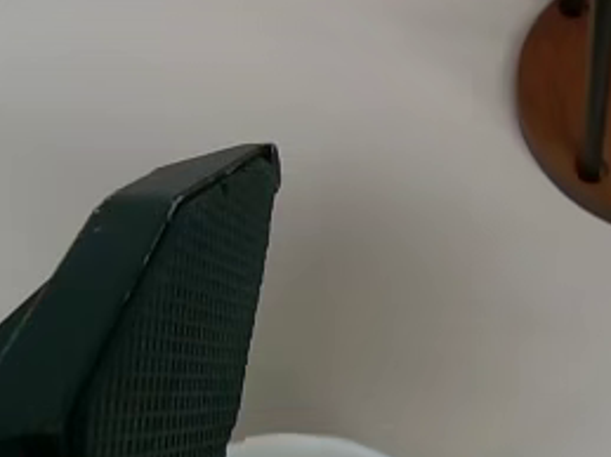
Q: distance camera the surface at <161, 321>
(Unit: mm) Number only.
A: 75
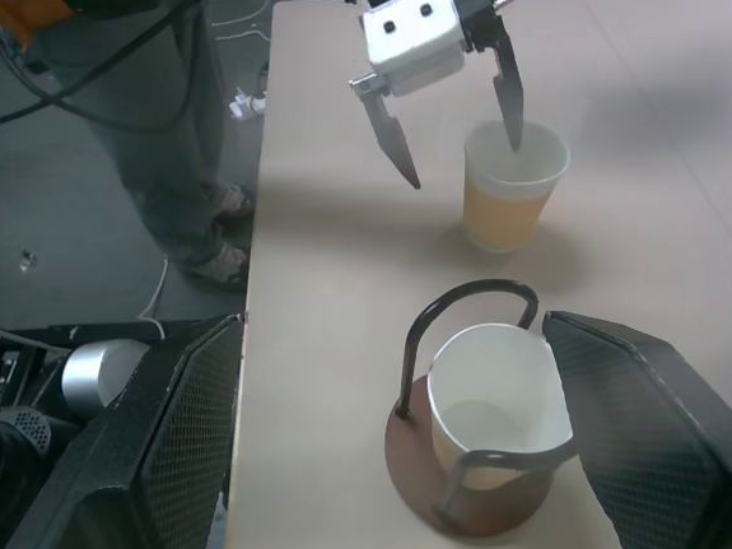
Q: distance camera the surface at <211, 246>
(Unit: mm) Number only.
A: 1189
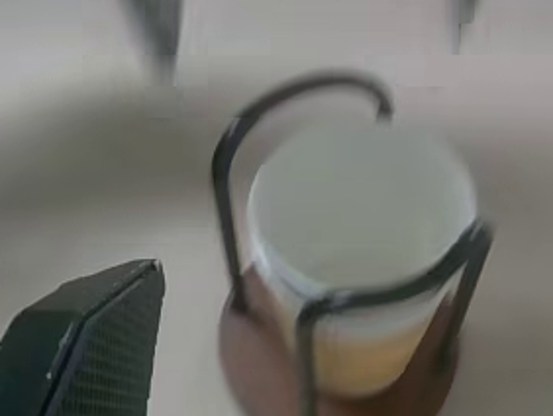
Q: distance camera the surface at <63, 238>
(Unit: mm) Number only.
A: 372
